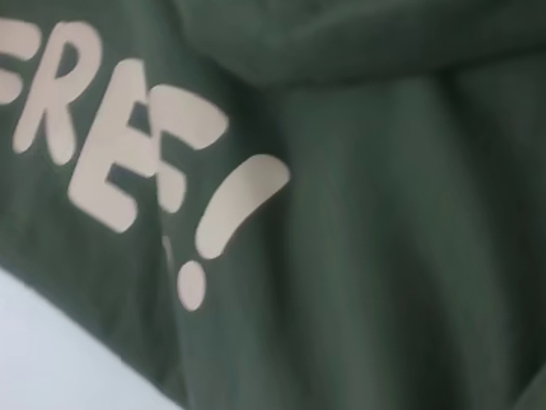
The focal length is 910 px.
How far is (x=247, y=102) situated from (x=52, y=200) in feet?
0.293

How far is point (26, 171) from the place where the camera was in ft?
1.085

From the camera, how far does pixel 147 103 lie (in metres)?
0.299

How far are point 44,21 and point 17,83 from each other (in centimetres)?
2.5

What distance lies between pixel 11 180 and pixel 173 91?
0.085 metres

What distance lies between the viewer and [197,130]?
27.8 cm

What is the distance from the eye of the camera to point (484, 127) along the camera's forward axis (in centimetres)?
23.6

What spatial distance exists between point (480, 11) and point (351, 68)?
38 mm

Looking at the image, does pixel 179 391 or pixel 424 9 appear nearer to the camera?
pixel 424 9

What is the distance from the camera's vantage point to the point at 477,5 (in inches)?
9.27

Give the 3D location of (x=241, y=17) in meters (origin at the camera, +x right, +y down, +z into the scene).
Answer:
(-0.010, -0.057, 0.276)

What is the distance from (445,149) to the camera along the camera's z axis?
237 mm

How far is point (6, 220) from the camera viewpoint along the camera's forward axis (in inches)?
12.97

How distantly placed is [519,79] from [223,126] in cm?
8.7

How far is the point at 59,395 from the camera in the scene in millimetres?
313

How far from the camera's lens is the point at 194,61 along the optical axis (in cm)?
28.5

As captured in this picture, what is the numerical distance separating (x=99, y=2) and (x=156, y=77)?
0.051 m

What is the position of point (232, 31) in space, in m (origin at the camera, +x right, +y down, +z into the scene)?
(-0.012, -0.053, 0.276)

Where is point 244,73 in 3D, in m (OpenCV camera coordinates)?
(-0.009, -0.039, 0.273)
